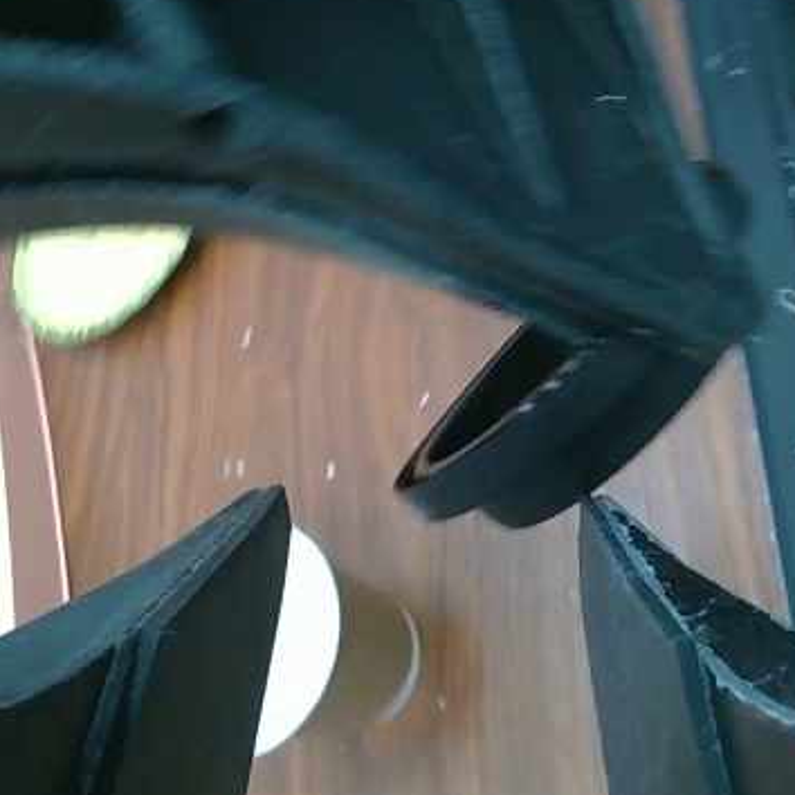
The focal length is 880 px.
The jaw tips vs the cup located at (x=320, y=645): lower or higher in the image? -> Higher.
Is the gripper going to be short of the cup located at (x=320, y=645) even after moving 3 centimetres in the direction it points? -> Yes.
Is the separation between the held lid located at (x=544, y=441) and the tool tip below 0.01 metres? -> No.
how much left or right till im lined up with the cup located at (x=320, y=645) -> Left by 0.051 metres.
